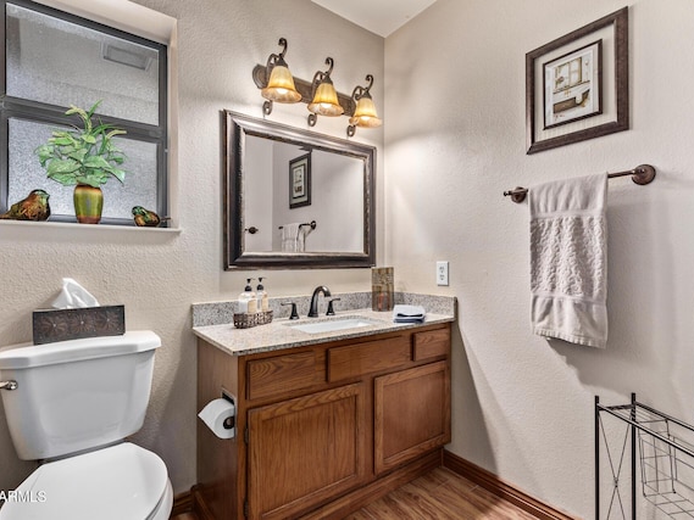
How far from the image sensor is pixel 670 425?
52.7 inches

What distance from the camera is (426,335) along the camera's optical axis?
1973 mm

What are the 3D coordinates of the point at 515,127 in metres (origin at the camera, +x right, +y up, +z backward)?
(0.80, 0.63, -1.81)

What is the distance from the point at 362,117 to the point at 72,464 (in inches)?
78.6

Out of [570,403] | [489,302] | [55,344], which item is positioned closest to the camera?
[55,344]

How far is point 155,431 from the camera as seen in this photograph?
1676mm

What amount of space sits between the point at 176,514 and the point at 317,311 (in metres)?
1.12

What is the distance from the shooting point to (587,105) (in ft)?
5.07

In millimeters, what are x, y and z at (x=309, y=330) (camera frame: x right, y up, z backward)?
(-185, -347, -1882)

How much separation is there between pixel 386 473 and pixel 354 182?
63.8 inches

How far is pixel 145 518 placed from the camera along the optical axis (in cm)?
104

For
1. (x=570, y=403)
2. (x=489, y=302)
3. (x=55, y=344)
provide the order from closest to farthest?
(x=55, y=344) → (x=570, y=403) → (x=489, y=302)

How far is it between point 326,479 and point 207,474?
0.52 m

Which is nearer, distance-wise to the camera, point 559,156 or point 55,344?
point 55,344

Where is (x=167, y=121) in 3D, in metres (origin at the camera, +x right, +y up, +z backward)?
(-0.87, 0.67, -1.86)

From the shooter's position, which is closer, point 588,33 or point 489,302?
point 588,33

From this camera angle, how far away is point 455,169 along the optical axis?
2075 mm

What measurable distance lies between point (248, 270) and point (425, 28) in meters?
1.74

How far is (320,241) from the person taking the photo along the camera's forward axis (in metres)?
2.23

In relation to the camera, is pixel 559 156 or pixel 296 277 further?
pixel 296 277

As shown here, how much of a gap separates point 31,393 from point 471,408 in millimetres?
1871

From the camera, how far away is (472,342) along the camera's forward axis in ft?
6.54

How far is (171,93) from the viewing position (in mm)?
1790
